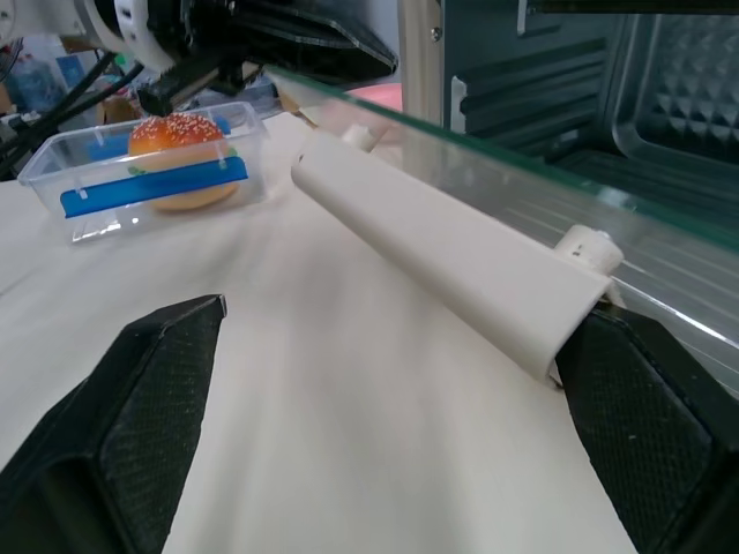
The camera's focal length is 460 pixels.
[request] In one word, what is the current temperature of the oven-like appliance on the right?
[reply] Unknown
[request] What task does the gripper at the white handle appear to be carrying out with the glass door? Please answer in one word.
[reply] Opening
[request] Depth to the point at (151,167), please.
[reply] 0.372m
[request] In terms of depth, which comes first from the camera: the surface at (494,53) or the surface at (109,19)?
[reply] The surface at (109,19)
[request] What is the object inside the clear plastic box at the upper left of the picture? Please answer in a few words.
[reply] A toy or real burger
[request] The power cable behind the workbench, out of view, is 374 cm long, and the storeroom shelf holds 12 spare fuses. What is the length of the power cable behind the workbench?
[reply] The power cable behind the workbench is 374 cm long.
